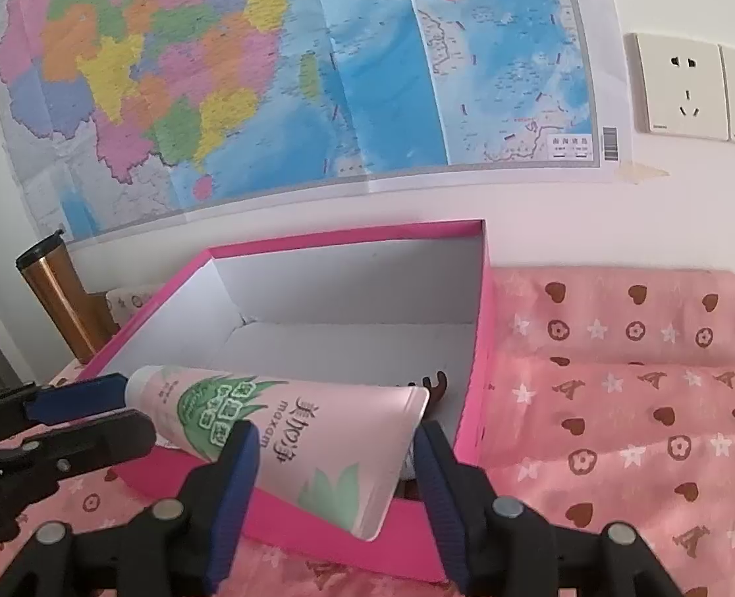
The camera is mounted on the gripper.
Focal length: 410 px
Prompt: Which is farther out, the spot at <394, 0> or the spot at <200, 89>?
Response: The spot at <200, 89>, by depth.

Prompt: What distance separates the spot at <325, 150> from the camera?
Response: Roughly 362 mm from the viewpoint.

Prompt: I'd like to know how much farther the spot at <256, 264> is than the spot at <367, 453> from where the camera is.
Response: Close to 290 mm.

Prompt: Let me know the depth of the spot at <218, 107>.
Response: Around 368 mm.

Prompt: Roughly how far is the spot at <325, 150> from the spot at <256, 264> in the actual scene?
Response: The distance is about 136 mm.

